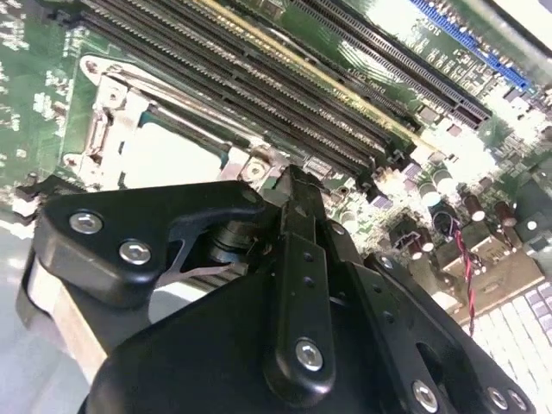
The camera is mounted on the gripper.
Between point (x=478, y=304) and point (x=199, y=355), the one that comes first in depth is point (x=199, y=355).
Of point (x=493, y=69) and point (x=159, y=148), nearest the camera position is point (x=493, y=69).
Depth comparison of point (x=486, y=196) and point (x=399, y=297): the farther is point (x=486, y=196).
